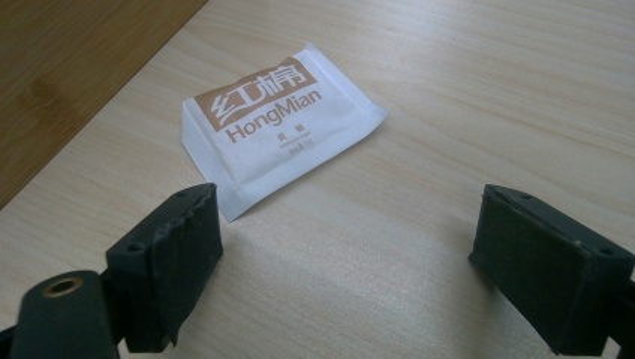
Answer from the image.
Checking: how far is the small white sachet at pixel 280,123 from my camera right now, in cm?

11.9

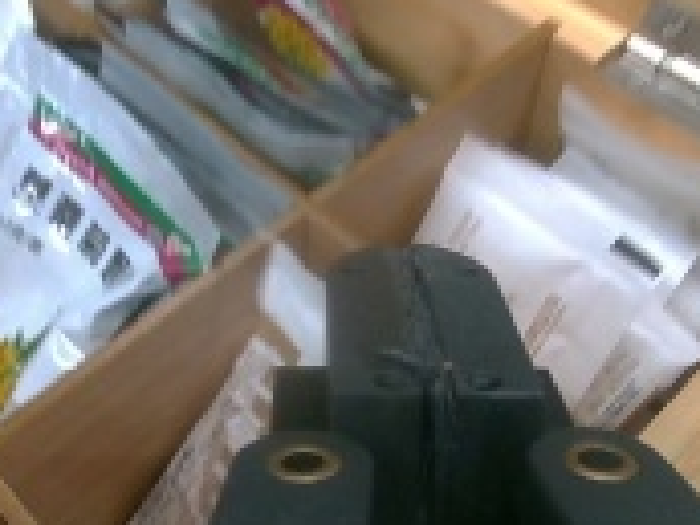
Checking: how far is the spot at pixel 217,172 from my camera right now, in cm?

16.9

